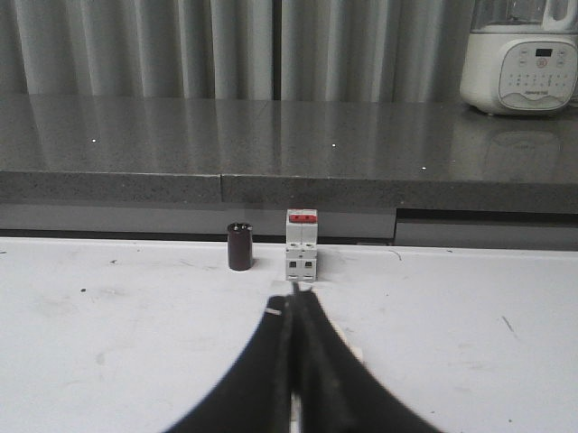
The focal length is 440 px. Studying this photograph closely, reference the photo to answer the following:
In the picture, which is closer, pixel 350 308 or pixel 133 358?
pixel 133 358

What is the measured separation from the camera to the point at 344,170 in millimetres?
591

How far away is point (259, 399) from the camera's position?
6.9cm

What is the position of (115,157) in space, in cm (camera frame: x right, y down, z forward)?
(-24.0, -6.8, 62.6)

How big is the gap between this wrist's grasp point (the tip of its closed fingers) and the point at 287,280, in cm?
39.7

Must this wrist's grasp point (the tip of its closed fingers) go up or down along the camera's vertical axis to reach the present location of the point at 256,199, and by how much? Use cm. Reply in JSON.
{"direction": "up", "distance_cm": 4.0}

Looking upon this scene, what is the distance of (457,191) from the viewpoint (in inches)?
22.05

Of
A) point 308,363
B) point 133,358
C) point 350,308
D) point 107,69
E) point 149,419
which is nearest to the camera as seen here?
point 308,363

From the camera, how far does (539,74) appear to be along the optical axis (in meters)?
0.847

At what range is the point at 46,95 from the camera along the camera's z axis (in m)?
1.072

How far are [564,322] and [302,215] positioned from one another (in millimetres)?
283

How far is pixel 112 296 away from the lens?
1.572 feet

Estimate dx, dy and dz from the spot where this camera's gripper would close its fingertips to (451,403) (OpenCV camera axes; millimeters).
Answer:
(125, 121, 231)

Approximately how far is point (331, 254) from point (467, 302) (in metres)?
0.169

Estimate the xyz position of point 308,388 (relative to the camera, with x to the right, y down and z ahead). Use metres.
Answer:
(0.004, 0.030, 0.074)

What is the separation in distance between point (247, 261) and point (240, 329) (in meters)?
0.112

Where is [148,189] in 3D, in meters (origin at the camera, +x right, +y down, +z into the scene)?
(-0.177, -0.021, 0.572)

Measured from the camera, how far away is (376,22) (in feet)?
3.215

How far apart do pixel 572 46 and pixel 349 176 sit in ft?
1.890

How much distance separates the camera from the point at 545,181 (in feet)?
1.821

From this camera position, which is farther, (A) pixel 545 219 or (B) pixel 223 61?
(B) pixel 223 61

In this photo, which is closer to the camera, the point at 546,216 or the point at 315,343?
the point at 315,343

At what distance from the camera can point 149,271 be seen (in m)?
0.528

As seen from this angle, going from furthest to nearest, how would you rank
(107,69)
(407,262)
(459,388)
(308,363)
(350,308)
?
(107,69)
(407,262)
(350,308)
(459,388)
(308,363)

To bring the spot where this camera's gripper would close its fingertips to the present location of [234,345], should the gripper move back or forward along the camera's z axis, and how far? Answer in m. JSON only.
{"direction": "forward", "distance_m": 0.293}

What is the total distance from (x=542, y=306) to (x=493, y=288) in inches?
1.95

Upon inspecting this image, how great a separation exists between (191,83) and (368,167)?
23.09 inches
